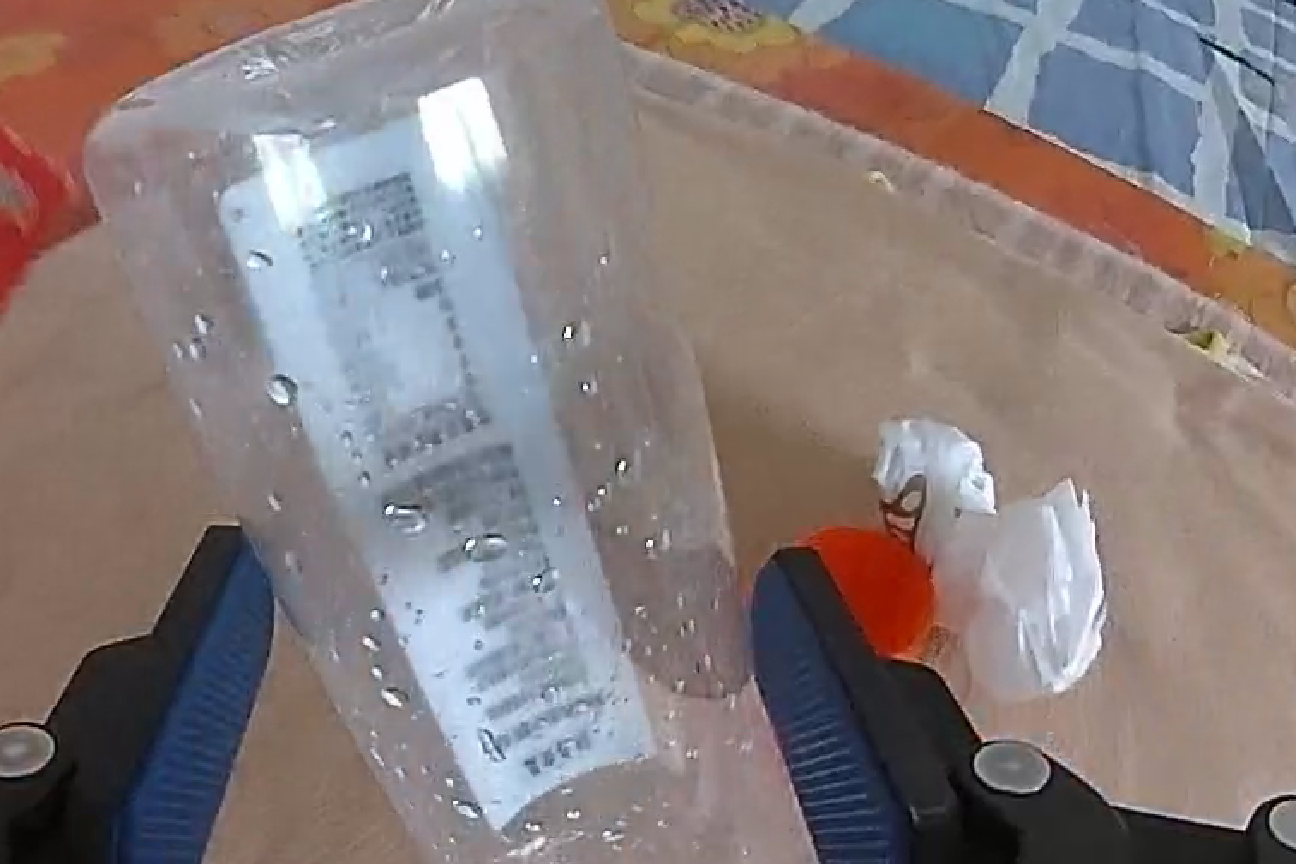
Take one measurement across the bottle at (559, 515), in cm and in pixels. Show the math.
True size: about 5.0 cm
Edge pixels: (273, 580), (720, 480)
Apparent size = sqrt((720 - 273)^2 + (580 - 480)^2) = 458 px
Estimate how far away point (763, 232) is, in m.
0.43
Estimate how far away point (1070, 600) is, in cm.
23.4
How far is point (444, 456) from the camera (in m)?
0.10
